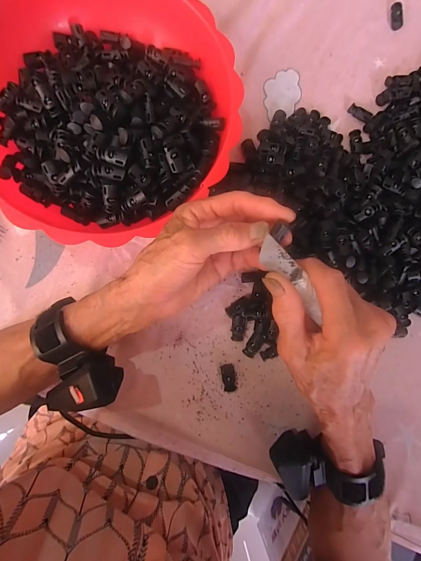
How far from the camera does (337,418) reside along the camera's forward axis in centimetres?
22.8

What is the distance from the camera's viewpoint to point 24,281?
30.4 centimetres

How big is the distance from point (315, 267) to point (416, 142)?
0.236 meters

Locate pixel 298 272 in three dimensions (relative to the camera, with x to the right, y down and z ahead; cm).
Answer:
(6.3, -0.6, 21.2)

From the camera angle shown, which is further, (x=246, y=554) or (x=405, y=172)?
(x=246, y=554)

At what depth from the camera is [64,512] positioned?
25.2 cm

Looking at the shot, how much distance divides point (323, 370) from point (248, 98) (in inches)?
11.85

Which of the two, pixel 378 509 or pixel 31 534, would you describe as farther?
pixel 378 509

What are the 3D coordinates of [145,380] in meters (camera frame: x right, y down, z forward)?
(-0.068, 0.105, 0.306)

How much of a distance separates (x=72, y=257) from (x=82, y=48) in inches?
7.99

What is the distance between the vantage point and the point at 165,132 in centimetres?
25.5

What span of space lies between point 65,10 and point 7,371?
338mm

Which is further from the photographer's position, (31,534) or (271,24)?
(271,24)

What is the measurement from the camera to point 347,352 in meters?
0.188

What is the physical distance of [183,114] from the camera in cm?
26.8

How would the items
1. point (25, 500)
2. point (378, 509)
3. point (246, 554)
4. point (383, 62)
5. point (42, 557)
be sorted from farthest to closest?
point (246, 554) > point (383, 62) > point (378, 509) > point (25, 500) > point (42, 557)

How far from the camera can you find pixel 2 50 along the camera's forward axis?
26.6 cm

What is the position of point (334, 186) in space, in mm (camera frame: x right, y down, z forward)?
(125, -95, 295)

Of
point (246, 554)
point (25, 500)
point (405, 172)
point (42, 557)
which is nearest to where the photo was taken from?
point (42, 557)

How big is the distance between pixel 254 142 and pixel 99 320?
0.822 ft

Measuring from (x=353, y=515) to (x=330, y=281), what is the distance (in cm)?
22.8

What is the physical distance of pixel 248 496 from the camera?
0.469m

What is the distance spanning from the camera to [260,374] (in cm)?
32.0
